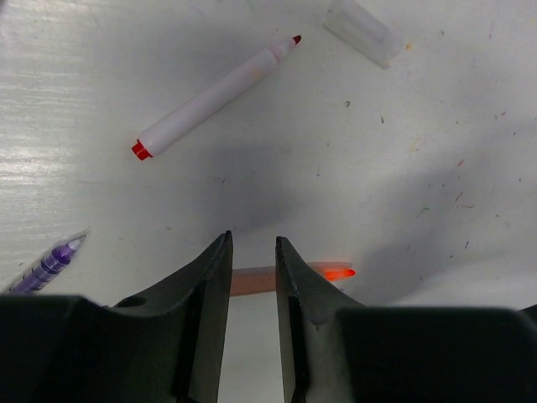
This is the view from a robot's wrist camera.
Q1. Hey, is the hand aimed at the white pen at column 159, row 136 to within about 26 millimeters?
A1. no

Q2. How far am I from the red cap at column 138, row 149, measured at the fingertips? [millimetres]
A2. 64 millimeters

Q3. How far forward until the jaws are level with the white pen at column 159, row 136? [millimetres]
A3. 28 millimeters

